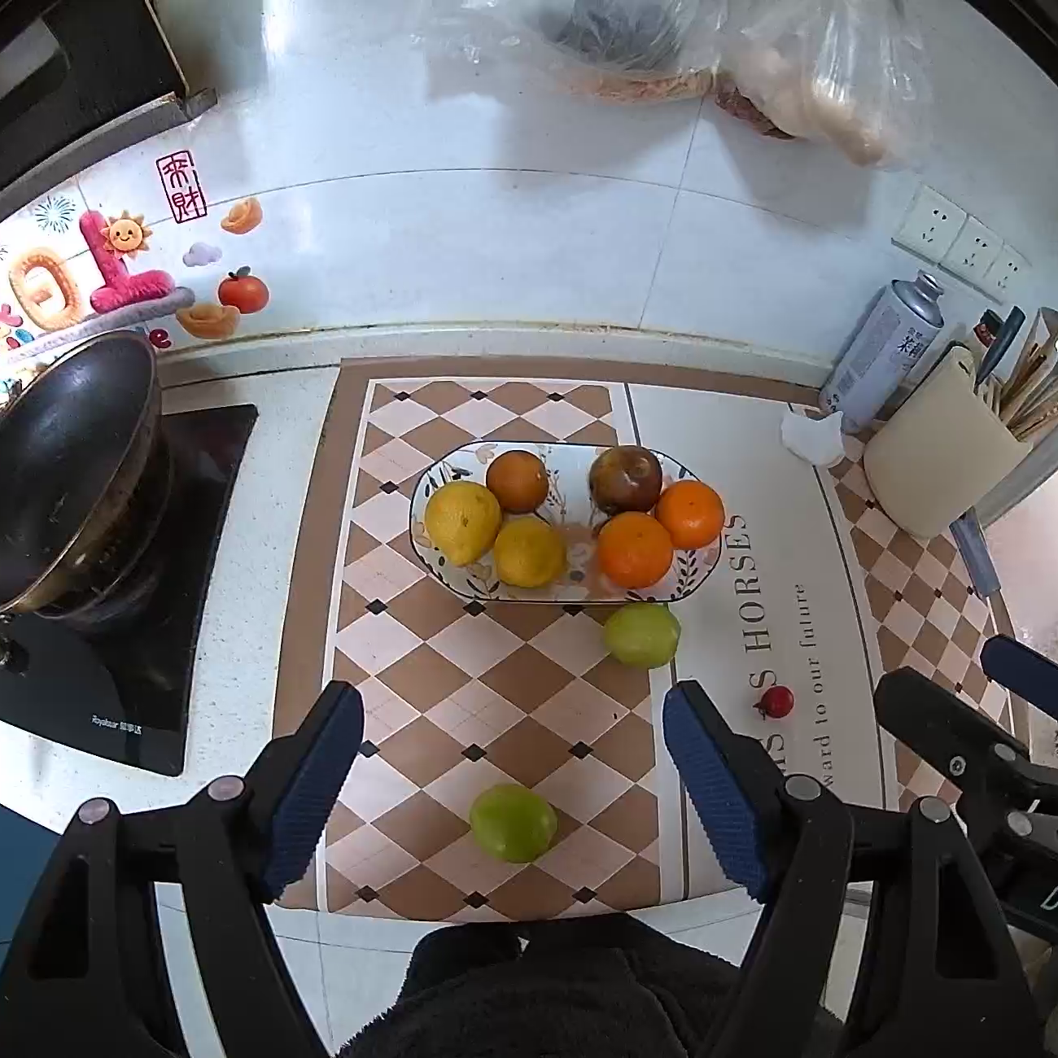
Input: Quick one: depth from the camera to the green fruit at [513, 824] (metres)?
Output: Roughly 0.295 m
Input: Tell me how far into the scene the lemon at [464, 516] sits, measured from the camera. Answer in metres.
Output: Roughly 0.376 m
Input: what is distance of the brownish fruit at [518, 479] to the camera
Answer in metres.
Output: Roughly 0.405 m
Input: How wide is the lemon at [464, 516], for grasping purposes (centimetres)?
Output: Roughly 5.9 cm
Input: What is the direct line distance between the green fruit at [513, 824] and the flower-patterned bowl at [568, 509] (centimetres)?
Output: Roughly 27.4 cm
